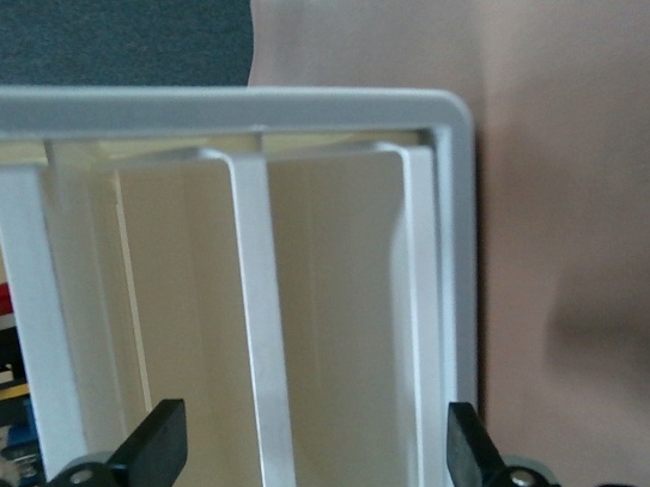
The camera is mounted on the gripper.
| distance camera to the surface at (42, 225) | 13.5 cm |
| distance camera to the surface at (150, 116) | 13.8 cm |
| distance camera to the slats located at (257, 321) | 16.2 cm |
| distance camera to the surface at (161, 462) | 13.2 cm |
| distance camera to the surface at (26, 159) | 13.7 cm |
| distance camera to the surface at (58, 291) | 13.8 cm |
